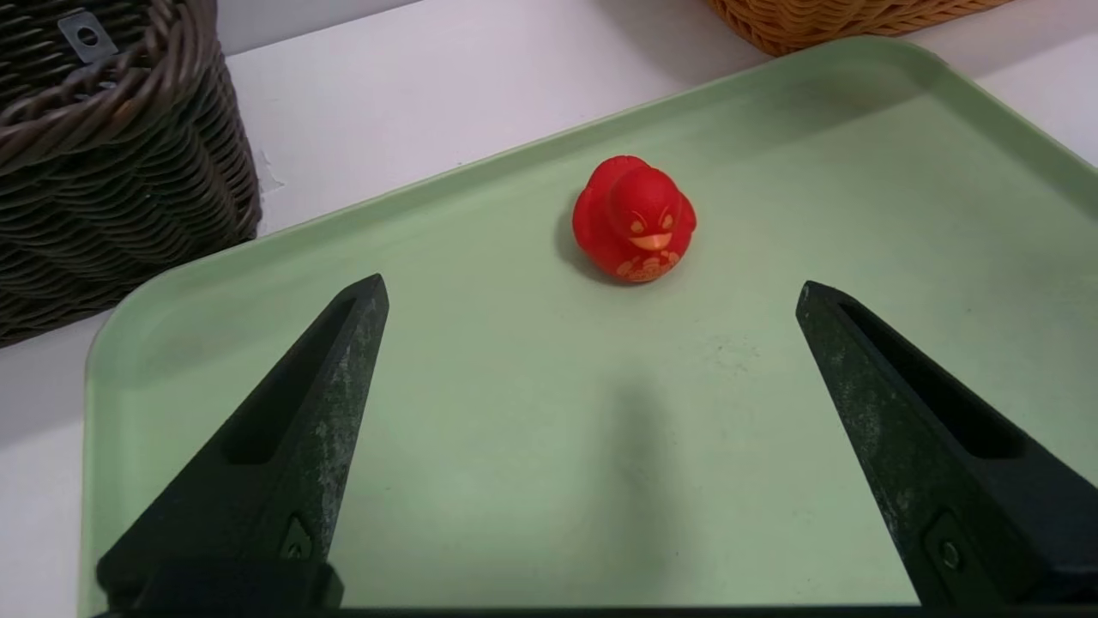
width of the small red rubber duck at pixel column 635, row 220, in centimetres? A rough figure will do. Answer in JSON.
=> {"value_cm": 5}
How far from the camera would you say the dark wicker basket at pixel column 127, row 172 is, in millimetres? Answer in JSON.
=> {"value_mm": 165}
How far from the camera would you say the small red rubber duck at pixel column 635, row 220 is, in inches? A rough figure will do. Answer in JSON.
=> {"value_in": 7}
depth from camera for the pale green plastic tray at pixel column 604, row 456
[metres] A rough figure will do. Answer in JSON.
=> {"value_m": 0.18}
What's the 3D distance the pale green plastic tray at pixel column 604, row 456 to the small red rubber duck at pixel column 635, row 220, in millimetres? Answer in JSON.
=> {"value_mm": 80}
